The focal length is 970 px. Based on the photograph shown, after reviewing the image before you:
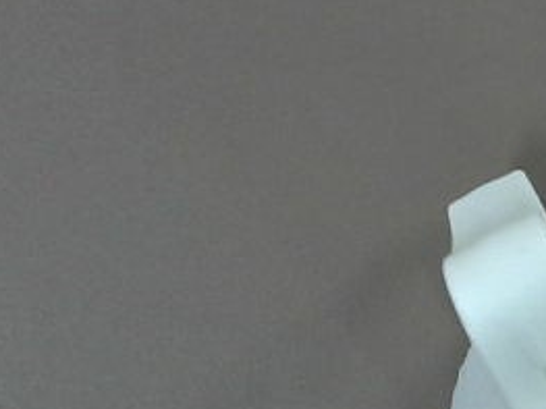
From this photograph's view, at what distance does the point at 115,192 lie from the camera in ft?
0.795

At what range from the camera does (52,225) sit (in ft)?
0.810

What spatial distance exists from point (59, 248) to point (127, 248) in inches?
0.67

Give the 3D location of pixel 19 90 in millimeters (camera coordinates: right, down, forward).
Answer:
(-60, -28, 243)

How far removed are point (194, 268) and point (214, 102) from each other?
0.134ft

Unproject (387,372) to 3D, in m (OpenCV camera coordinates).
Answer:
(0.028, 0.041, 0.237)

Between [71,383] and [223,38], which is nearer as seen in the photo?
[223,38]

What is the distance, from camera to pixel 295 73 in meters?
0.229

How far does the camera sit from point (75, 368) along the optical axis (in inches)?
9.92

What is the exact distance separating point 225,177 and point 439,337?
0.210 ft

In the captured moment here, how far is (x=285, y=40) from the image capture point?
228 mm

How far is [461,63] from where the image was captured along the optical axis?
8.70 inches

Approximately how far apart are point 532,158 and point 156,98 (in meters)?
0.091

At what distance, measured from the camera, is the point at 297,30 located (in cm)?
22.7

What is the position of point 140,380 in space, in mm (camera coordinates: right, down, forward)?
(-32, 43, 249)

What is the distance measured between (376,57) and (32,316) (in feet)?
0.348

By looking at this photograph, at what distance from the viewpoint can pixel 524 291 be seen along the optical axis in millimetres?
162

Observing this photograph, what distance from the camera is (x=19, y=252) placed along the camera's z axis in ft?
0.819
